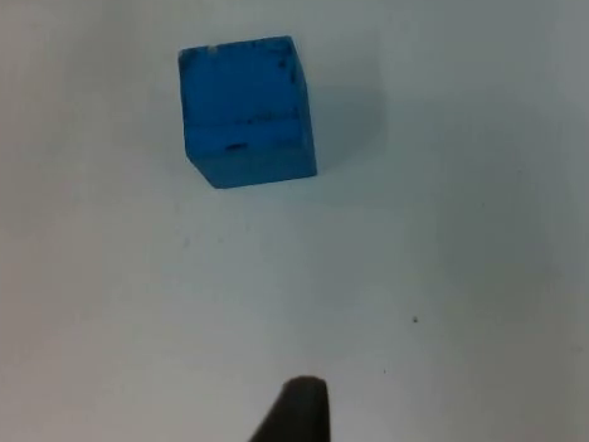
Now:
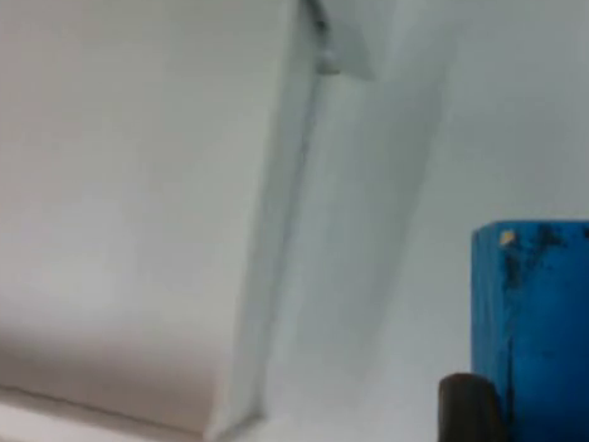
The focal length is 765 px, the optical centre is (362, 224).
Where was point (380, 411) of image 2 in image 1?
[151, 257]
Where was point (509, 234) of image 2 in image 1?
moved
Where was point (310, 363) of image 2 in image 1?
[84, 226]
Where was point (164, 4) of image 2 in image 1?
out of view
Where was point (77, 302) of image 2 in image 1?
out of view
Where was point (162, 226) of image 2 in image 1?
out of view
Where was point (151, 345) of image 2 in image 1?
out of view
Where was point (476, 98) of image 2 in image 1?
out of view
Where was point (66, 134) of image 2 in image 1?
out of view
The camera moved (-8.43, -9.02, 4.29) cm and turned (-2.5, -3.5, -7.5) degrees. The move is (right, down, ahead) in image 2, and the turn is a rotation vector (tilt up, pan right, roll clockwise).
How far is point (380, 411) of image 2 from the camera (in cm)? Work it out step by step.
Match in image 1: (151, 257)
Lens distortion: small
With the camera's turn undone = (151, 257) rotated by (2.5, 3.5, 7.5) degrees = (200, 199)
Parallax in y = 199 − 411 = -212 px
Pixels from centre = 199 − 224 = -25 px
Depth = (focal length × move down − pixels from centre × move ahead) ÷ parallax = (765 × (-9.02) − (-25) × 4.29) ÷ (-212) = (-6900.3 − (-107.25)) ÷ (-212) = -6793.05 ÷ (-212) = 32.0 cm
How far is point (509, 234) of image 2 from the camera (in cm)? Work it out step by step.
Match in image 1: it moved, so can't triangulate
Depth ≈ 10.2 cm
